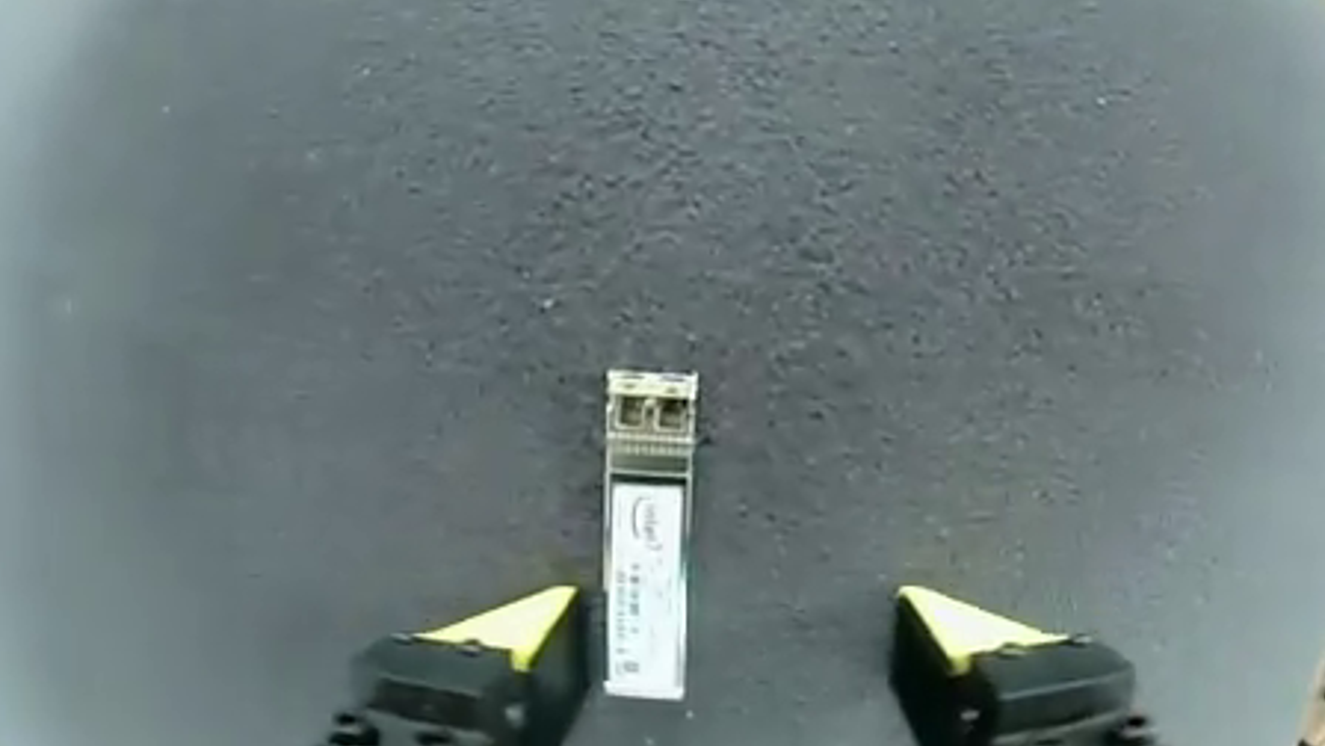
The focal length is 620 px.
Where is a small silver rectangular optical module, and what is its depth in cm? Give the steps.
Pixel: (646, 407)
Endpoints: (606, 534), (688, 536)
Size in the image = √((688 - 606)² + (536 - 534)²) = 82 px
Actual size ≈ 1.3 cm
Distance from the camera = focal length · actual size / size in the image = 620 · 1.3 / 82 = 9.8 cm
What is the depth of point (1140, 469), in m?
0.10
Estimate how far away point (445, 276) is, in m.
0.10
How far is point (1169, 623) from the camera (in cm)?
10.3
